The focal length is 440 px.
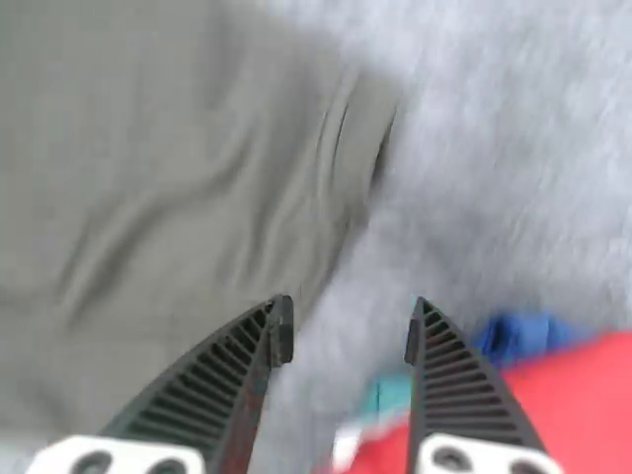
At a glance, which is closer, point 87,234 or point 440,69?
point 87,234

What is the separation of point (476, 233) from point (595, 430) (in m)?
0.104

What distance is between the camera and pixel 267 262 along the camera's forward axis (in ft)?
0.711

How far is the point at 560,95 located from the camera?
0.237 metres

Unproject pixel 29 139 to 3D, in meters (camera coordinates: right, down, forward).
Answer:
(-0.130, -0.043, 0.195)

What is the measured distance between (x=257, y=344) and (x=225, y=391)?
18mm

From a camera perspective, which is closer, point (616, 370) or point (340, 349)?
point (616, 370)

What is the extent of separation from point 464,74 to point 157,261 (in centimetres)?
17.7

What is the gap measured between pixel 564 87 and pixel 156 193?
0.215 meters

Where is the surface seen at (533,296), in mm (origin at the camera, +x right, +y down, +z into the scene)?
(113, 32, 243)

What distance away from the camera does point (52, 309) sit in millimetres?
201

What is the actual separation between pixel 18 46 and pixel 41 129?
37 mm

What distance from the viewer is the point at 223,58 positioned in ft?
0.678

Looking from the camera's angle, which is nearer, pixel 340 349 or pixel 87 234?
pixel 87 234

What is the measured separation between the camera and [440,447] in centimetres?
7.5

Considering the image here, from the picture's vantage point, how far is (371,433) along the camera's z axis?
15.8cm

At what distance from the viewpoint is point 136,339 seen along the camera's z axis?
208mm

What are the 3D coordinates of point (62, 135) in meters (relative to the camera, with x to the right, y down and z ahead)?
(-0.116, -0.045, 0.197)

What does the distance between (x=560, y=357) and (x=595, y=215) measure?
0.105 meters

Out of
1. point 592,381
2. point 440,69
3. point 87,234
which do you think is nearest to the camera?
point 592,381

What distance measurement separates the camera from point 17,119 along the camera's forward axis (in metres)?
0.194

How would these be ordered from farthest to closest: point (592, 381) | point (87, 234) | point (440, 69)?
point (440, 69), point (87, 234), point (592, 381)

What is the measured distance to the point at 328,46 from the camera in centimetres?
21.5
